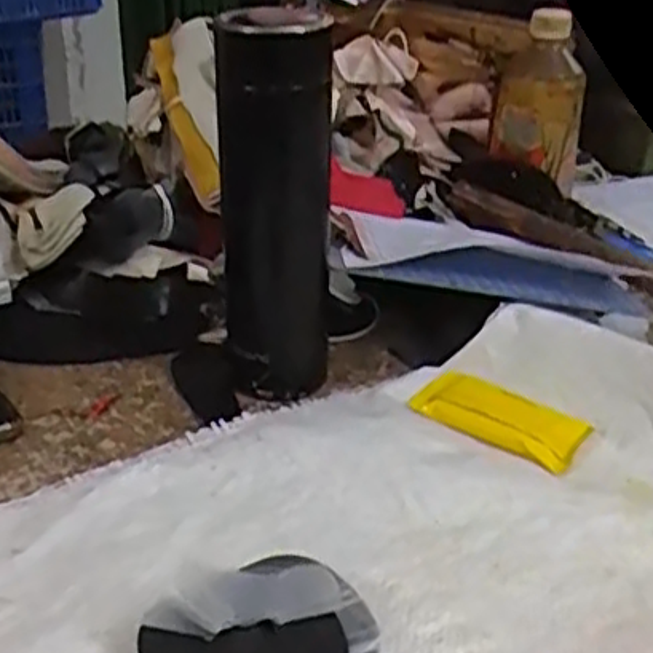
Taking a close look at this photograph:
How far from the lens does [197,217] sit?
71.8cm

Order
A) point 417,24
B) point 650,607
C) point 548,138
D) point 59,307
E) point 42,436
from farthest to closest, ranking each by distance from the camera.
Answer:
point 417,24, point 548,138, point 59,307, point 42,436, point 650,607

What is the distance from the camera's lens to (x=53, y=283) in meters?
0.677

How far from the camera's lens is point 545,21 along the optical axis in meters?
0.780

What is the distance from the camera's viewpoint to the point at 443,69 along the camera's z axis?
2.818 feet

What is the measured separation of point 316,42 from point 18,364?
0.282 meters

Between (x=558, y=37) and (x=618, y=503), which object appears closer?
(x=618, y=503)

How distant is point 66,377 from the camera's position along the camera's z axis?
604mm

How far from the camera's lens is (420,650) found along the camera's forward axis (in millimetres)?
409

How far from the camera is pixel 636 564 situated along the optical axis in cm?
46.3

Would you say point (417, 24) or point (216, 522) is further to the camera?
point (417, 24)

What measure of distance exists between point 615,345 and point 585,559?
0.163 metres

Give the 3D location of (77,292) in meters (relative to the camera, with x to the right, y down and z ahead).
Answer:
(-0.184, -0.025, 0.682)

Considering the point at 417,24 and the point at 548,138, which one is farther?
the point at 417,24

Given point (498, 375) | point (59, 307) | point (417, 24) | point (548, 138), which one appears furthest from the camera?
point (417, 24)

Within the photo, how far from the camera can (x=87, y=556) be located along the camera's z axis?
44.7cm

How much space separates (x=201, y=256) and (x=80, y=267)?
9.0 centimetres

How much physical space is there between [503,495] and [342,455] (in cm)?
9.0

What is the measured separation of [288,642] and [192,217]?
407mm

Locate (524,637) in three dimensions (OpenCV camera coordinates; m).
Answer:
(0.088, 0.139, 0.417)

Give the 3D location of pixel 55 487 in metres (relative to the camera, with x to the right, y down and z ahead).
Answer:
(-0.145, 0.086, 0.491)

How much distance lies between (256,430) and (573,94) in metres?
0.428

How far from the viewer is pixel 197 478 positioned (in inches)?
19.86
